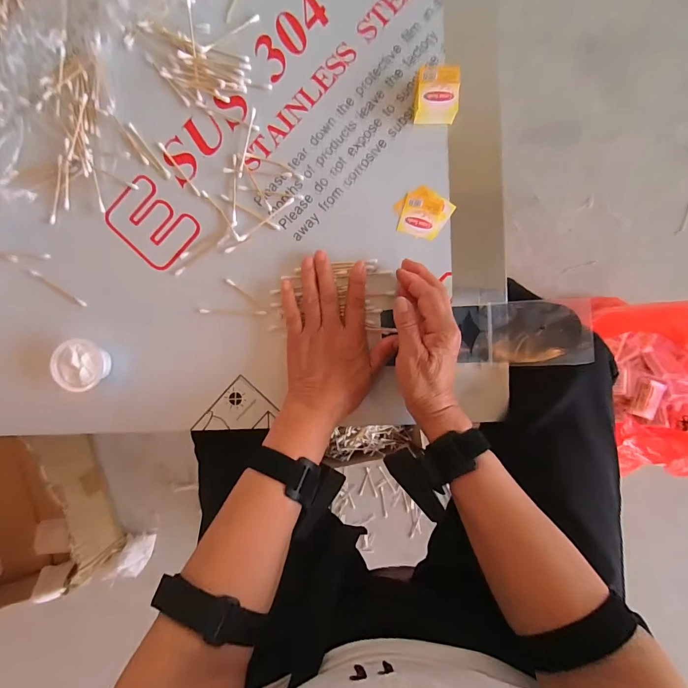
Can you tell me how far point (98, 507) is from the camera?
2.625ft

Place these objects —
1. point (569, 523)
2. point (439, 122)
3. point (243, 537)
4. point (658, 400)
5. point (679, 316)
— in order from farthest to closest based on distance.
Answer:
point (658, 400), point (679, 316), point (439, 122), point (569, 523), point (243, 537)

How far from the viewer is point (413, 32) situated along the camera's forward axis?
1.271 ft

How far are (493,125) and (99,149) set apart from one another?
16.41 inches

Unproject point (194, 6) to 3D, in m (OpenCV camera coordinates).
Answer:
(-0.157, -0.354, 0.387)

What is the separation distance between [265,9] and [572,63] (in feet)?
2.26

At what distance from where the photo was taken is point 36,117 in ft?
1.29

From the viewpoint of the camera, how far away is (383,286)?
392 mm

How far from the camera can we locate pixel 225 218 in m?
0.39

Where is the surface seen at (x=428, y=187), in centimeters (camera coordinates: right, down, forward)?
(8.9, -16.4, 38.7)

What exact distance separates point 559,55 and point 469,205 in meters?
0.63

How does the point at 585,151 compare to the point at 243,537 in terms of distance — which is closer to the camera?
the point at 243,537

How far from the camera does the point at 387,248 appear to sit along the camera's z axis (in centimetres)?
39.1

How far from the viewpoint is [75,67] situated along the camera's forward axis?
0.40 m

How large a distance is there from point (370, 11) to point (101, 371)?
467mm

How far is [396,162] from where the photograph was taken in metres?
0.39

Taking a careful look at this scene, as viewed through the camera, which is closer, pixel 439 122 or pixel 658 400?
pixel 439 122

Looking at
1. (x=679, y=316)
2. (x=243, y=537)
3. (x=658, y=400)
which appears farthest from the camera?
(x=658, y=400)

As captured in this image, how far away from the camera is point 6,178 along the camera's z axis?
1.278 ft

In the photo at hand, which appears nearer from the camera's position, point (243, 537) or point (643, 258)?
point (243, 537)

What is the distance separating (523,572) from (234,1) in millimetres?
595

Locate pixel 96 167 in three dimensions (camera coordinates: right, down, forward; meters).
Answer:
(-0.263, -0.187, 0.392)

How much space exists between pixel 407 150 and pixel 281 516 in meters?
0.38
